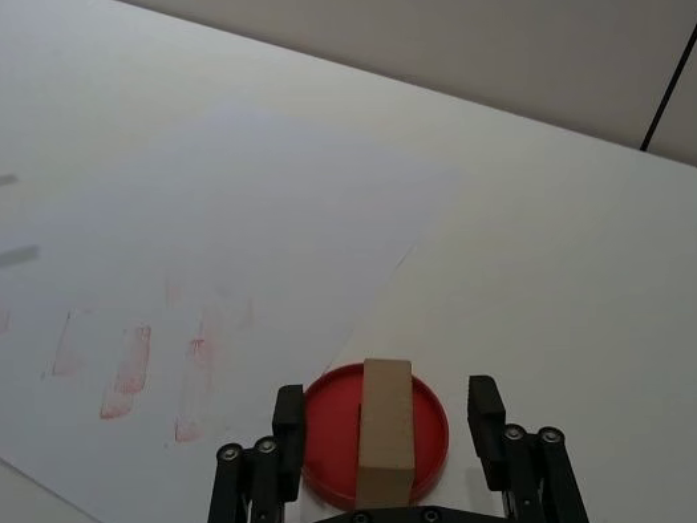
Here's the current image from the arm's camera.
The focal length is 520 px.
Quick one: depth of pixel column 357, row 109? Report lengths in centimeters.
The camera is 45 cm from pixel column 357, row 109.
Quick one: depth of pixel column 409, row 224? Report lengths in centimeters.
The camera is 34 cm from pixel column 409, row 224.
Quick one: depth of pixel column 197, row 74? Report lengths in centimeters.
The camera is 48 cm from pixel column 197, row 74.
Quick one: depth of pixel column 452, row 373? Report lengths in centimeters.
The camera is 26 cm from pixel column 452, row 373.
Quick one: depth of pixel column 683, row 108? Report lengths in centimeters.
The camera is 39 cm from pixel column 683, row 108.
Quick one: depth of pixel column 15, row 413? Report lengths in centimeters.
The camera is 23 cm from pixel column 15, row 413.
